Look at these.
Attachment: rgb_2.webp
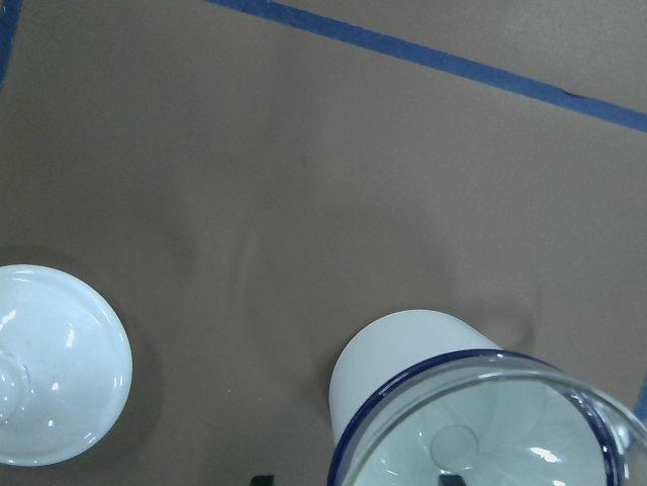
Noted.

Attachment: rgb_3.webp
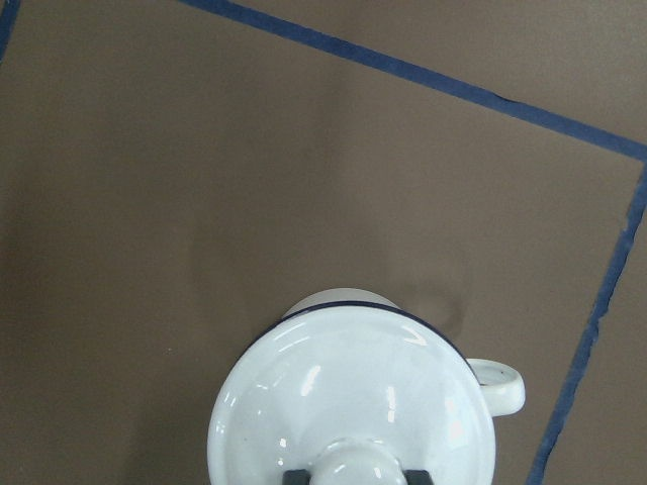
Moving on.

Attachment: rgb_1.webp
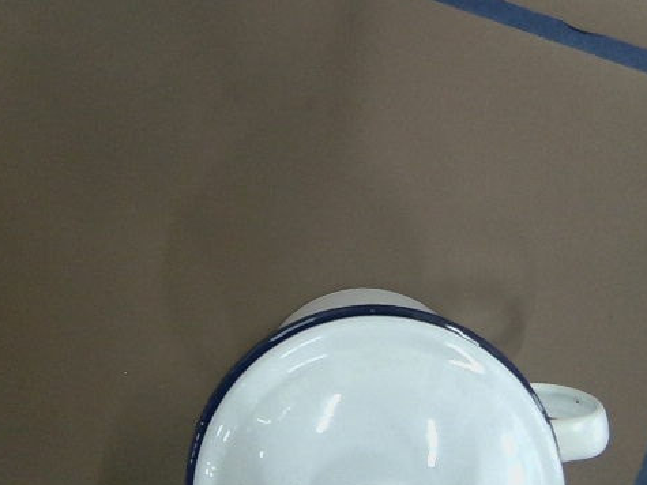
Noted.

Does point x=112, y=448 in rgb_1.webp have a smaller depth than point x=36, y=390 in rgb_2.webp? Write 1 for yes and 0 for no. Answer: 0
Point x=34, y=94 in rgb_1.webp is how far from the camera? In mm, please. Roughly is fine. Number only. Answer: 283
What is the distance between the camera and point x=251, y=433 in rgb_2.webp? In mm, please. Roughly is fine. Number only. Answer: 266
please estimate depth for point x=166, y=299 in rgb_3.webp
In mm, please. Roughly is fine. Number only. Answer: 286
